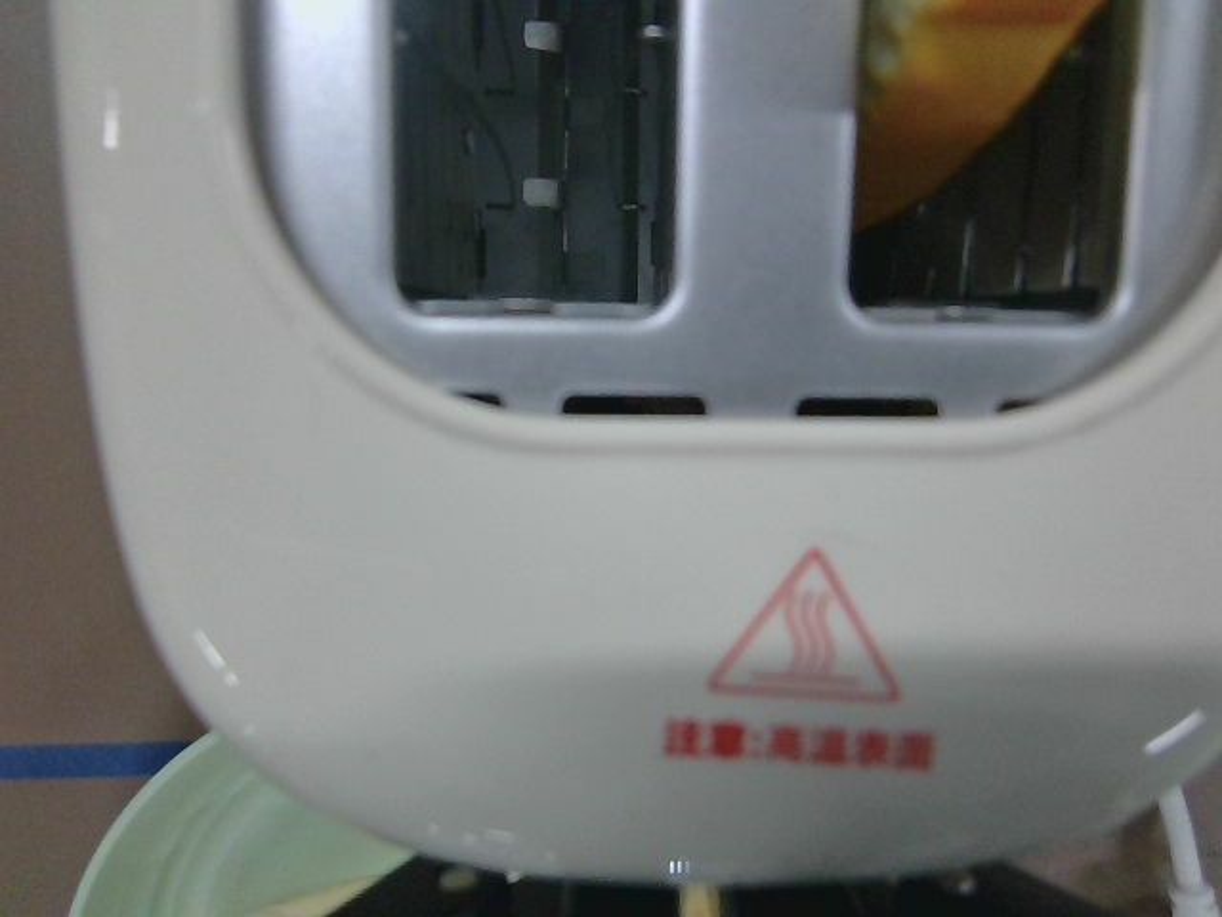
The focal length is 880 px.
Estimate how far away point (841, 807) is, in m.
0.085
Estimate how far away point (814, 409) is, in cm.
8.5
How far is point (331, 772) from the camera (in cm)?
8.5
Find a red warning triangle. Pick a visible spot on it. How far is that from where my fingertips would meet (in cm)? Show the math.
Where the fingertips would meet: at (681, 784), depth: about 16.0 cm
Red warning triangle: at (808, 644), depth: about 8.3 cm
Forward = object depth - fingertip depth = 8.3 - 16.0 = -7.7 cm
Right of the fingertips: about 0.7 cm
Down from the fingertips: about -4.2 cm
Straight-line distance = sqrt(forward^2 + right^2 + down^2) = sqrt((-7.7)^2 + 0.7^2 + (-4.2)^2) = 8.8 cm
